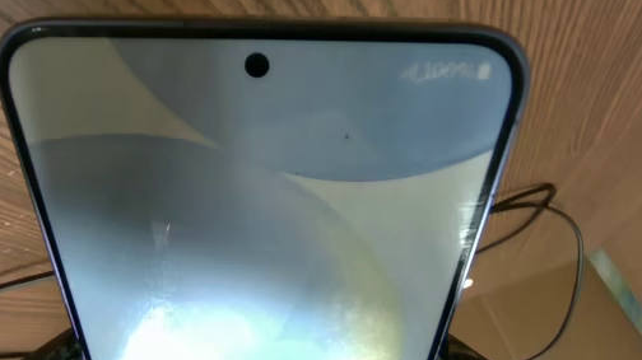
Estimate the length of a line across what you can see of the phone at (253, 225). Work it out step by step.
Real span ~ 7.5 cm
Opposite edges: (41, 224), (479, 228)
Apparent span = sqrt((479 - 41)**2 + (228 - 224)**2) = 438 px
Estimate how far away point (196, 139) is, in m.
0.064
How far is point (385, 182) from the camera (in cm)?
6.6
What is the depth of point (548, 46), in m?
0.195
